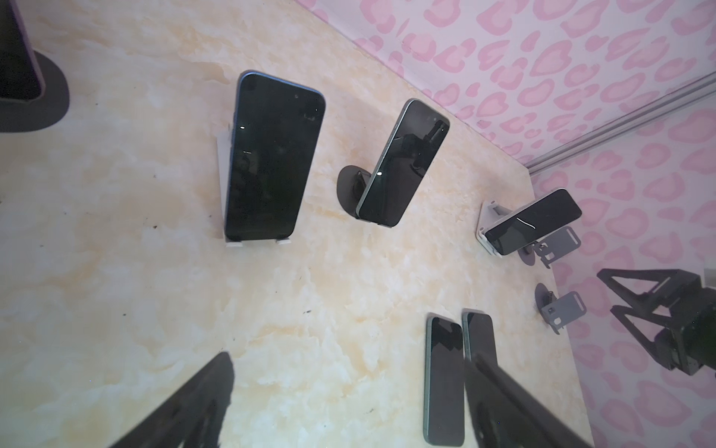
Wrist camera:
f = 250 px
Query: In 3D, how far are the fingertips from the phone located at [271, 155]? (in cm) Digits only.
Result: 17.6
